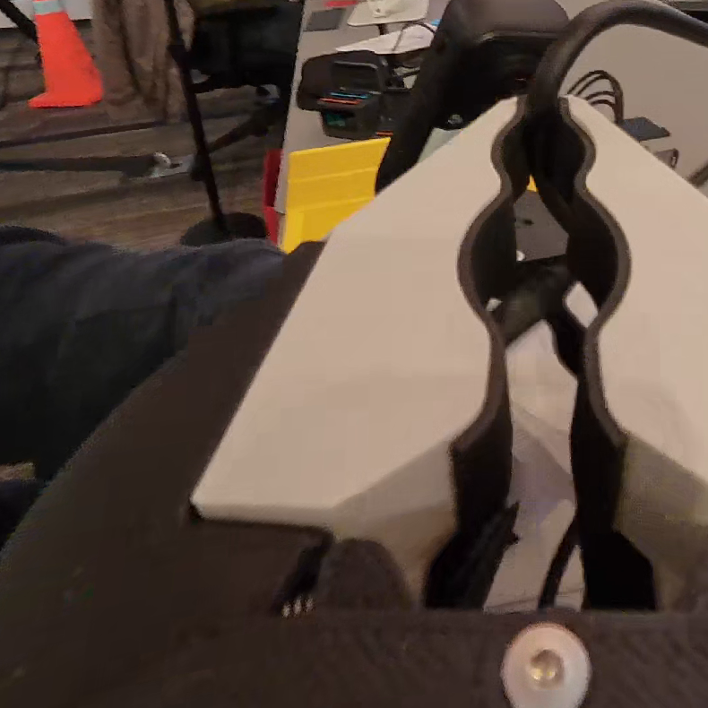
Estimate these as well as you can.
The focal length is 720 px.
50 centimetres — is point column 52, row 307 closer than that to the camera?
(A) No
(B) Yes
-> (B)
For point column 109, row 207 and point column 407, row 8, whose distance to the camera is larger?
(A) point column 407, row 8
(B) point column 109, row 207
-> (B)
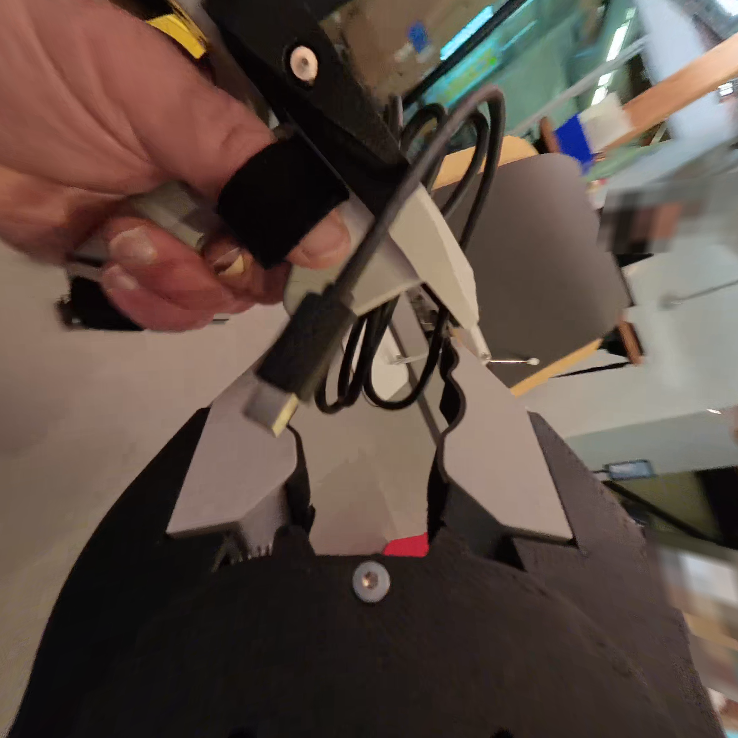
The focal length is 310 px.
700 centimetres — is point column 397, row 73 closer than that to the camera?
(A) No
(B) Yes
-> (B)
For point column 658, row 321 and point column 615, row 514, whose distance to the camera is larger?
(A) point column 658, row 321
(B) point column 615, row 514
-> (A)
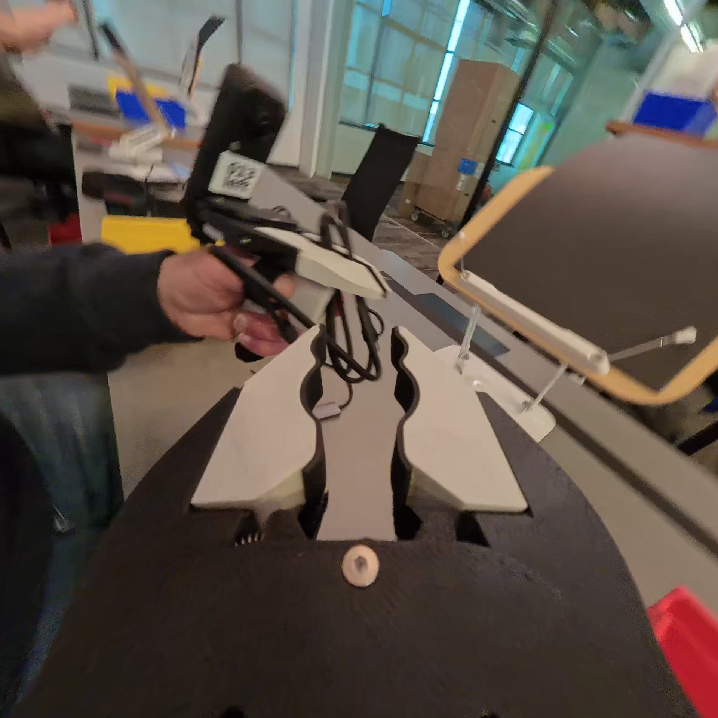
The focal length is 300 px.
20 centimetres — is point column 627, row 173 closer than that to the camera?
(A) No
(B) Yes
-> (A)
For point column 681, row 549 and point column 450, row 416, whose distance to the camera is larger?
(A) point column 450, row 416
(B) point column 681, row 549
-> (B)
